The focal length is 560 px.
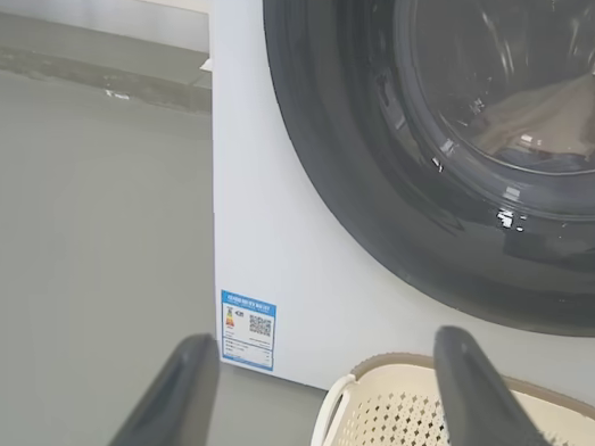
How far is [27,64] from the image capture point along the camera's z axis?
1302mm

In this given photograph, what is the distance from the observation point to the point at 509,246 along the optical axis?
443 mm

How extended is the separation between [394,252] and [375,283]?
79mm

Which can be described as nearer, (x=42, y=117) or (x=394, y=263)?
(x=394, y=263)

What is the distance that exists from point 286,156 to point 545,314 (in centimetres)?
26.1

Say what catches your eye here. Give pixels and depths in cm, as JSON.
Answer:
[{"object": "low grey concrete kerb", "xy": [14, 54], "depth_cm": 129.8}]

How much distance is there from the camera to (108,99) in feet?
4.221

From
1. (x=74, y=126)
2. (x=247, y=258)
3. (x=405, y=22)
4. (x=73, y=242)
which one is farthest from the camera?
(x=74, y=126)

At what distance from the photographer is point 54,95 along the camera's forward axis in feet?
4.195

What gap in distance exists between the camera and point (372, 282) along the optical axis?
541 mm

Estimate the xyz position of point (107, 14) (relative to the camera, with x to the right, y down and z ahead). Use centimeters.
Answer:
(-42.6, -47.1, 130.3)

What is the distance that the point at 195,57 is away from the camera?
129.9cm

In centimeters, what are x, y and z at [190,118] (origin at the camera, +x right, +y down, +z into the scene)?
(-22.9, -22.4, 124.1)

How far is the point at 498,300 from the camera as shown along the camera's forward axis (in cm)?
45.4

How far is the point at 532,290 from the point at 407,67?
0.210 metres

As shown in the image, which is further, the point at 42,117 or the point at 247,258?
the point at 42,117

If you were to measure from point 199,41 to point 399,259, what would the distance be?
3.254 ft

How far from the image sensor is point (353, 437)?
0.540 m
